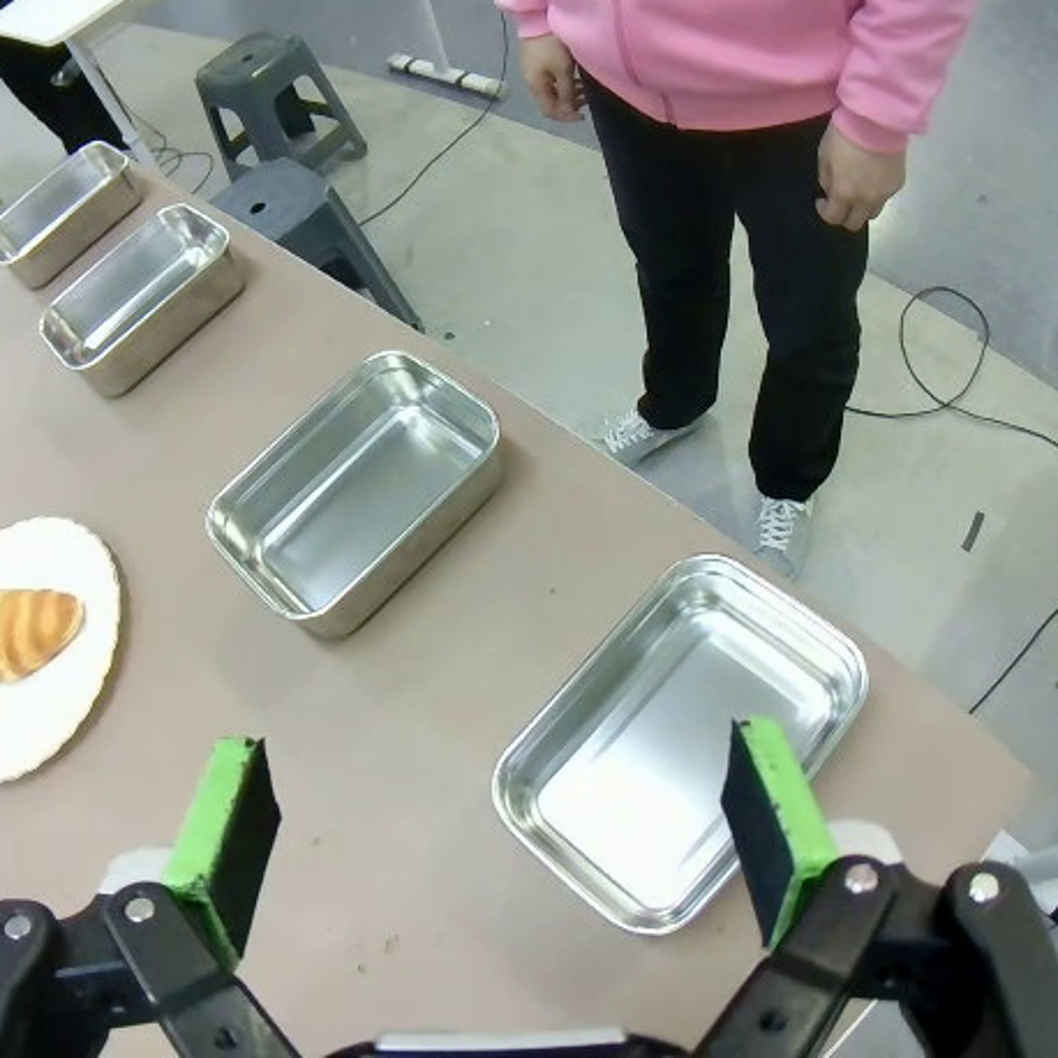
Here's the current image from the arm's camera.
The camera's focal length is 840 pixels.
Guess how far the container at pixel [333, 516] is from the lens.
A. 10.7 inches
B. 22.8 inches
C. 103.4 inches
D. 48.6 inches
B
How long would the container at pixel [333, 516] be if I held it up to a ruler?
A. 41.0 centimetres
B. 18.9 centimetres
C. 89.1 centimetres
B
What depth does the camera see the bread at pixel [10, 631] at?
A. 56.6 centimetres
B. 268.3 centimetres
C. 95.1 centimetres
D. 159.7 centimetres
A
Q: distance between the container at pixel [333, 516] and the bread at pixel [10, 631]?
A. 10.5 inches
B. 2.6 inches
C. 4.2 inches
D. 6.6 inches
A
